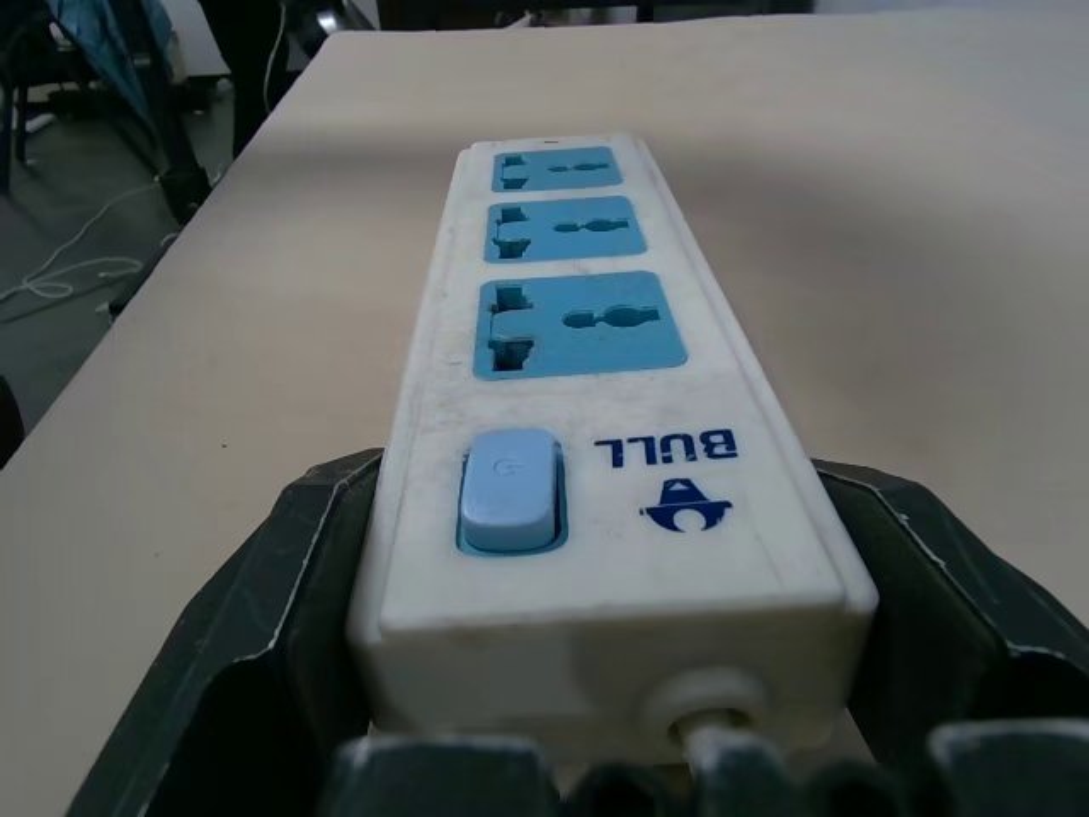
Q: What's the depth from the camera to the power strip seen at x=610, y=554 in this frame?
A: 7 cm.
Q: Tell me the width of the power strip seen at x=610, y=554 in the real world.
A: 5 cm.
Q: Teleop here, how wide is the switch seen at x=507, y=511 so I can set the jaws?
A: 1 cm.
